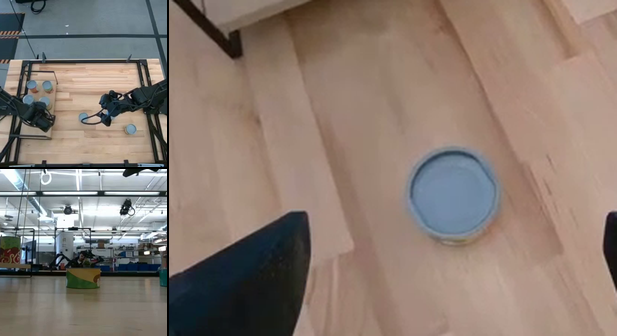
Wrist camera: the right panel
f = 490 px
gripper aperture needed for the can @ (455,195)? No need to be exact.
roughly 61 mm
